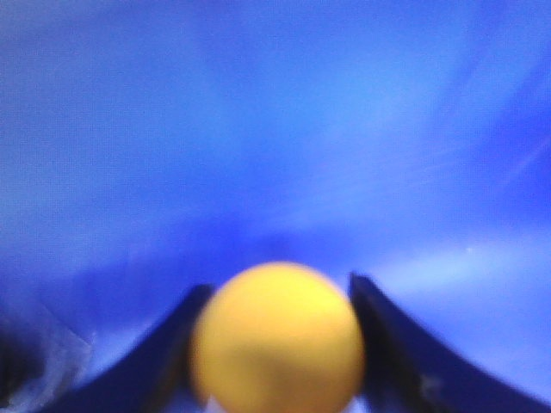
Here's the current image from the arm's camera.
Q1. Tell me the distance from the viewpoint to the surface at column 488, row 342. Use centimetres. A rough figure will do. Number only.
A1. 16

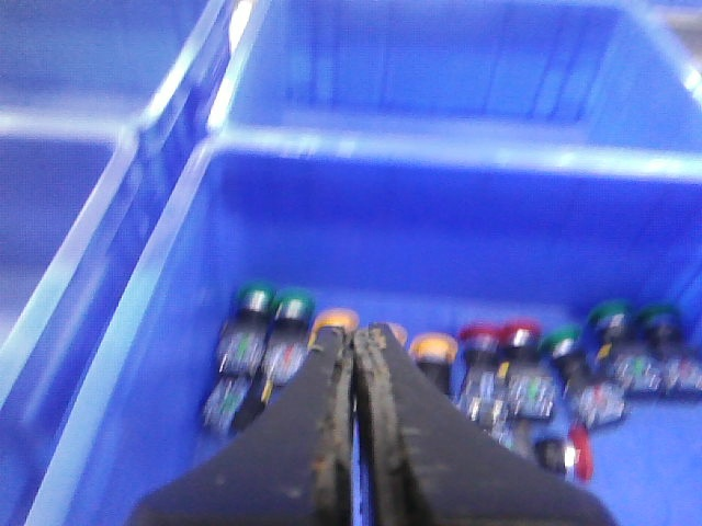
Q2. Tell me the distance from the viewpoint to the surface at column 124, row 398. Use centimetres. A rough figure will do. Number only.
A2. 27

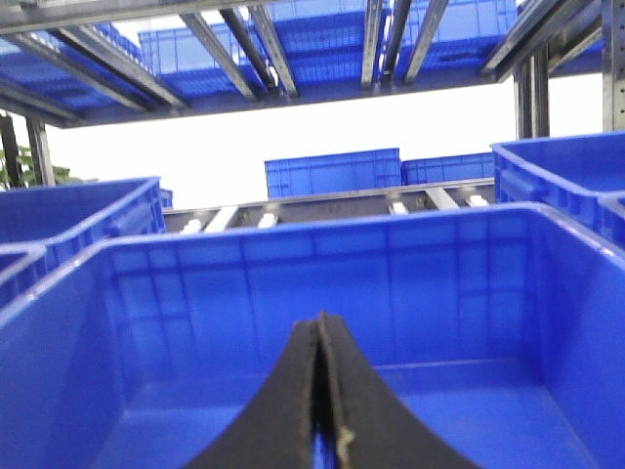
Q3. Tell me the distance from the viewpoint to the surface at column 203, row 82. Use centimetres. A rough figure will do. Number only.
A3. 195

